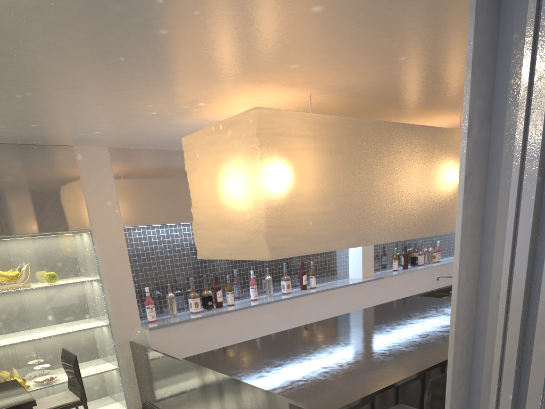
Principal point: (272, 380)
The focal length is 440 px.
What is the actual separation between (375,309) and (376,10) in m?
1.62

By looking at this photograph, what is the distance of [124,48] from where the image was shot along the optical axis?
92 centimetres

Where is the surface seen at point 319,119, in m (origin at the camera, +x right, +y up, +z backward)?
(0.15, 0.81, -1.36)

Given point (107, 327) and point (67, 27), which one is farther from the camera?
point (107, 327)

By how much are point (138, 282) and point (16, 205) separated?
64 cm

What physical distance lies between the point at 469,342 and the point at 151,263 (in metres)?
1.89

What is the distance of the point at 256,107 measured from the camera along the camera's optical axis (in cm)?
123

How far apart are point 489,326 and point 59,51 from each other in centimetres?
102

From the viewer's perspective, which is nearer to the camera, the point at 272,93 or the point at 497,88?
the point at 497,88

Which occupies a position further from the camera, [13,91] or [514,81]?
[13,91]

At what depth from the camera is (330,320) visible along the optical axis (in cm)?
220

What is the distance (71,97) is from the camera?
1209 millimetres

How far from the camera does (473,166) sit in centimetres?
68

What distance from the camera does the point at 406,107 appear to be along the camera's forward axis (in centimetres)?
165

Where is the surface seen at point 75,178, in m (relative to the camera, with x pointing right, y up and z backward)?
(-0.84, 0.87, -1.88)

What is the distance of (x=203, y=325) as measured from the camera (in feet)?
7.70

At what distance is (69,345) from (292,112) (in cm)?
137

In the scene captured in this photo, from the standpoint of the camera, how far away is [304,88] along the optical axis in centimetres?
131

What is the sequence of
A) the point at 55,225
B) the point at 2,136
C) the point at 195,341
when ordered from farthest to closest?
the point at 195,341, the point at 55,225, the point at 2,136

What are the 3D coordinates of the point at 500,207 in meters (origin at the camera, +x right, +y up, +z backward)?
(0.37, 0.28, -0.71)

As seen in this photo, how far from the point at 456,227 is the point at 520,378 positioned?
0.26 m

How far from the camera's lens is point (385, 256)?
3.50 m

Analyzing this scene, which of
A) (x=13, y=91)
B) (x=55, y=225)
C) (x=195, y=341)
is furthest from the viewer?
(x=195, y=341)
